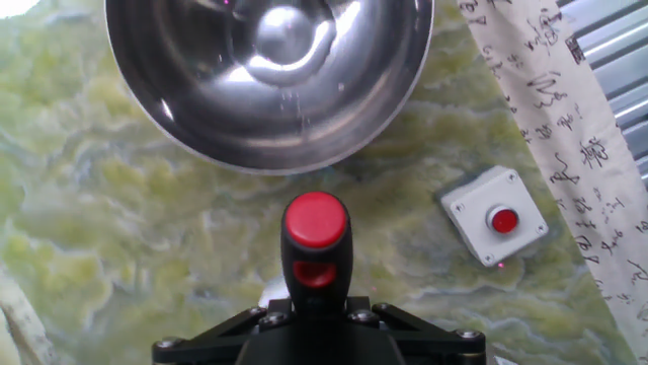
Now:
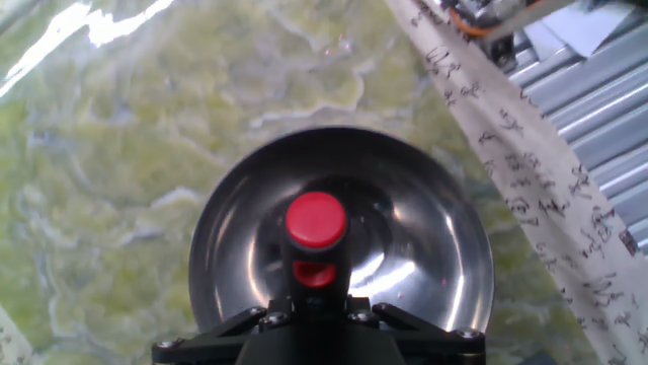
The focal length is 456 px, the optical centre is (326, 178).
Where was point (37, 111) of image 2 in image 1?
out of view
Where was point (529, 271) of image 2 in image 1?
[474, 77]
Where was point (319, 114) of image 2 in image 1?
out of view
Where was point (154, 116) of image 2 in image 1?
out of view
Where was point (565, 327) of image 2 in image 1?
[508, 141]
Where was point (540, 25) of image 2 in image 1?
out of view
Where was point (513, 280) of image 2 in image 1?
[458, 87]
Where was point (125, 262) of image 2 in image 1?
[46, 49]
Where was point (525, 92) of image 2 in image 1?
out of view
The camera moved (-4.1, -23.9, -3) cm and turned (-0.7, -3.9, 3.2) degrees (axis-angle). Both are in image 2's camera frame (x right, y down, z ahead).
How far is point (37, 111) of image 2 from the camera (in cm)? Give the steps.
Match in image 1: out of view, so can't triangulate
Depth ≈ 54.8 cm
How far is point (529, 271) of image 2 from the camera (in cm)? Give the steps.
Match in image 1: (474, 77)
Lens distortion: small
Corrected for the turn = (474, 77) rotated by (0.7, 3.9, -3.2) degrees = (503, 59)
Shift in y = 59 - 271 = -212 px
Pixels from centre = 59 - 178 = -119 px
Depth = (focal length * move down - pixels from centre * move ahead) / shift = (456 * (-23.9) - (-119) * (-3)) / (-212) = (-10898.4 - 357) / (-212) = -11255.4 / (-212) = 53.1 cm
